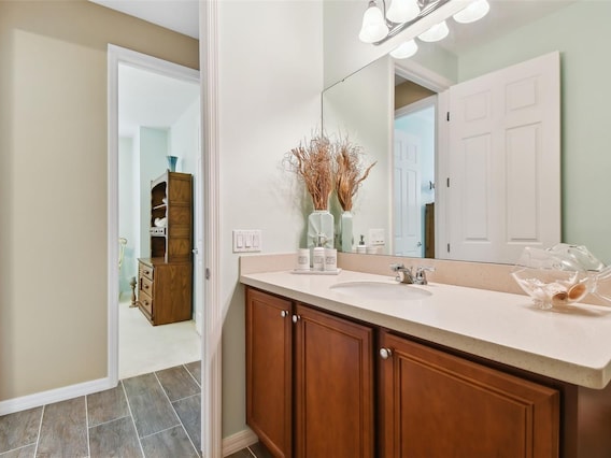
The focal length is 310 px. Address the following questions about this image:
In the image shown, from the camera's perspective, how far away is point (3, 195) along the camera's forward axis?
198 cm

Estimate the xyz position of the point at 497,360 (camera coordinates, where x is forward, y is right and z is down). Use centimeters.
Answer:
(60, 38, 26)

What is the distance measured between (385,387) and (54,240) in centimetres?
231

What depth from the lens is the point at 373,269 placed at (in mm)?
1615

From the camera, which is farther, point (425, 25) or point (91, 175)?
point (91, 175)

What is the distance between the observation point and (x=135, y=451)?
1.57 metres

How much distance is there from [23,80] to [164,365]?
222 centimetres

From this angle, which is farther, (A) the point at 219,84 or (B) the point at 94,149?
(B) the point at 94,149

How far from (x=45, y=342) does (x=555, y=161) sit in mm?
2915

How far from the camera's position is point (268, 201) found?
1684mm

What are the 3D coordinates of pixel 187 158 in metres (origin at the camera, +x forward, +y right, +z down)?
(4.22, -1.57, -0.94)

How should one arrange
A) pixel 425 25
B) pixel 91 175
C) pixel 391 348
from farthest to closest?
pixel 91 175 > pixel 425 25 > pixel 391 348

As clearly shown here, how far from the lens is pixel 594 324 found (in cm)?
70

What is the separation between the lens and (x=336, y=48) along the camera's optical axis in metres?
1.86

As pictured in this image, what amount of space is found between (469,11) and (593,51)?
510 mm

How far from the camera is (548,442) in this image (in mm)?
548

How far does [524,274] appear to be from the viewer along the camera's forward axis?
0.94 meters

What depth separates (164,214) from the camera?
175 inches

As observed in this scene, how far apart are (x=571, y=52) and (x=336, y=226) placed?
1.27m

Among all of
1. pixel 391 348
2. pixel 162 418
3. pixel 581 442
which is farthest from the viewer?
pixel 162 418

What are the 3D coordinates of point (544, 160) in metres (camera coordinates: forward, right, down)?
(1.02, 0.82, -0.23)

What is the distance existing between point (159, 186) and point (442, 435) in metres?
4.60

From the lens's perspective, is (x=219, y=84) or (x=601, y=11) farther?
(x=219, y=84)
